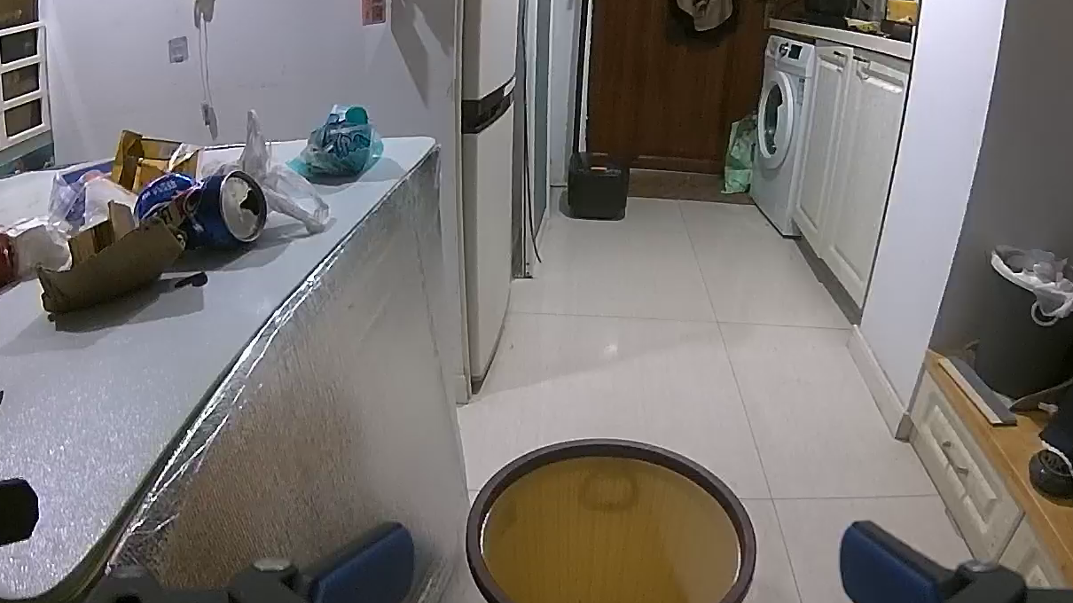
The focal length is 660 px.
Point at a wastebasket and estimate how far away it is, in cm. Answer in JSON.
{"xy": [608, 574], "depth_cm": 73.4}
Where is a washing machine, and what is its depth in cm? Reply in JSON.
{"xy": [783, 129], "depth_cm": 264.7}
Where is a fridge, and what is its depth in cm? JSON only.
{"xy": [490, 103], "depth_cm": 136.8}
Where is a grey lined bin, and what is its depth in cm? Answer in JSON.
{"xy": [1030, 317], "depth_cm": 117.7}
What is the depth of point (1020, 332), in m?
1.21
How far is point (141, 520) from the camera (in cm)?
21.3
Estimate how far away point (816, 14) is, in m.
2.65
